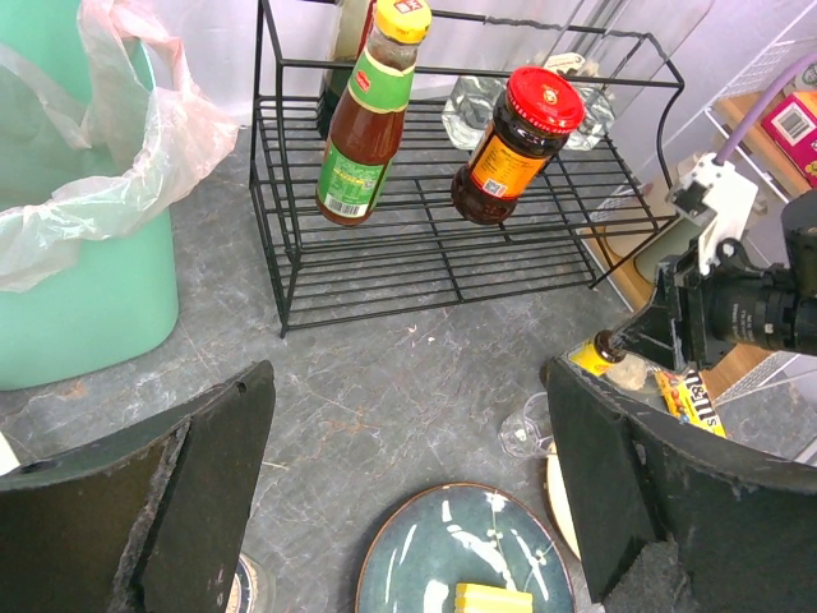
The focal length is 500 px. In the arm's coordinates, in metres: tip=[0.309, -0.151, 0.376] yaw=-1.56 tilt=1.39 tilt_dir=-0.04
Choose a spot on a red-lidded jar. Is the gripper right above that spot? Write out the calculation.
Red-lidded jar: pixel (540, 107)
Spot straight below the gripper: (301, 520)
Gap right in the image ≈ 0.126 m
Gap up in the image ≈ 0.260 m
Image right, in the arm's axes = (cos(yaw), sin(yaw)) = (cos(-1.56), sin(-1.56)) = (0.011, -1.000)
Image up, in the arm's axes = (-sin(yaw), cos(yaw)) = (1.000, 0.011)
Move = gap right × image right + gap up × image up = 0.126 × (0.011, -1.000) + 0.260 × (1.000, 0.011) = (0.261, -0.123) m
Goal = tip + move = (0.309, -0.151) + (0.261, -0.123) = (0.570, -0.274) m
Distance to move = √(0.261² + (-0.123)²) = 0.289 m
Lined up (within 0.02 m)? 0.289 ≥ 0.02, so no
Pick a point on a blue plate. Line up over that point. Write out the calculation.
Blue plate: pixel (461, 533)
Spot straight below the gripper: (301, 520)
Gap right in the image ≈ 0.153 m
Gap up in the image ≈ -0.009 m
Image right, in the arm's axes = (cos(yaw), sin(yaw)) = (cos(-1.56), sin(-1.56)) = (0.011, -1.000)
Image up, in the arm's axes = (-sin(yaw), cos(yaw)) = (1.000, 0.011)
Move = gap right × image right + gap up × image up = 0.153 × (0.011, -1.000) + (-0.009) × (1.000, 0.011) = (-0.007, -0.153) m
Goal = tip + move = (0.309, -0.151) + (-0.007, -0.153) = (0.302, -0.304) m
Distance to move = √((-0.007)² + (-0.153)²) = 0.153 m
Already lined up (within 0.02 m)? 0.153 ≥ 0.02, so no
